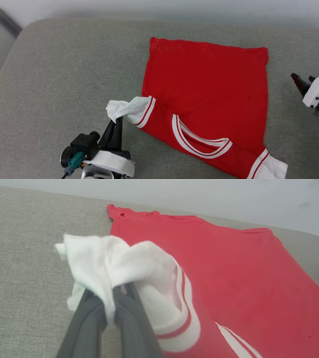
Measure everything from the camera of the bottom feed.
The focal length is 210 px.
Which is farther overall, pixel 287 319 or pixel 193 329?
pixel 287 319

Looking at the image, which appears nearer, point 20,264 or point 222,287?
point 20,264

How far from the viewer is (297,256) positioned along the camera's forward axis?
451 millimetres

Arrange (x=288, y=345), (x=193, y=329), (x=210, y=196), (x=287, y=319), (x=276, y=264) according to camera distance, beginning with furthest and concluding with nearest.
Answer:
(x=210, y=196) → (x=276, y=264) → (x=287, y=319) → (x=288, y=345) → (x=193, y=329)

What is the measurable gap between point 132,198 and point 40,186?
10.84 inches

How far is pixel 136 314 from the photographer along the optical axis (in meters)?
0.073

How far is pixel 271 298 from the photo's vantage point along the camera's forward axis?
0.308 metres

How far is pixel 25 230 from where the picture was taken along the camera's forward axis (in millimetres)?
261

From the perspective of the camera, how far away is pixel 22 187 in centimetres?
51.3

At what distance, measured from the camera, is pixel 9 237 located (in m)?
0.242

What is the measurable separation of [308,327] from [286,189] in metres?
0.608

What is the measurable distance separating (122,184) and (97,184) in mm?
73

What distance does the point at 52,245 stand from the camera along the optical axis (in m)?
0.255

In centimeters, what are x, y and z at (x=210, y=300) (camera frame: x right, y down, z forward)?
(6.0, 3.9, 27.2)

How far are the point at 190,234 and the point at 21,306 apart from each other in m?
0.289

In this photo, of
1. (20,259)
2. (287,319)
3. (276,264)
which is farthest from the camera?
(276,264)

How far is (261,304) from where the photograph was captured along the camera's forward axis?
0.295 m

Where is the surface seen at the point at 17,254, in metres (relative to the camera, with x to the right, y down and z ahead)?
(-0.174, -0.017, 0.226)

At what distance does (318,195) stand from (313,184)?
0.059 meters

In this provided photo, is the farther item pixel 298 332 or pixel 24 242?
pixel 298 332

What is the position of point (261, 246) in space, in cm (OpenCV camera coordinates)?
(18.7, -4.3, 41.7)

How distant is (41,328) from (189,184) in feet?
1.942

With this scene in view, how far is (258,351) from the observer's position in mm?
234
